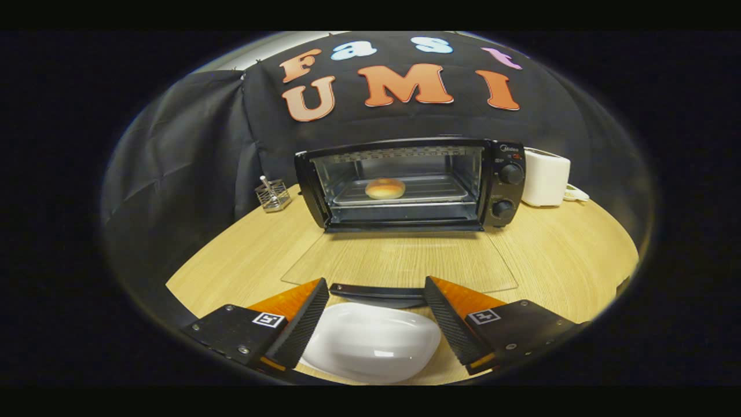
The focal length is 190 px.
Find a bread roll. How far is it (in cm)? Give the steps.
Position in the image: (385, 188)
Endpoints: (364, 190), (404, 187)
Span in pixels = sqrt((404 - 364)^2 + (190 - 187)^2) = 40 px
Physical span: about 7.3 cm
Distance = focal length * physical span / span in pixels = 190 * 7.3 / 40 = 34.7 cm
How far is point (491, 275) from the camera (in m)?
0.20
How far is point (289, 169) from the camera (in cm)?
90.4
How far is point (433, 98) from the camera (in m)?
0.55
